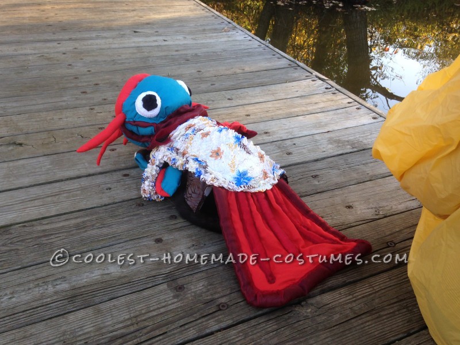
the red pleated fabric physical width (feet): 1.3
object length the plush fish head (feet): 1.4
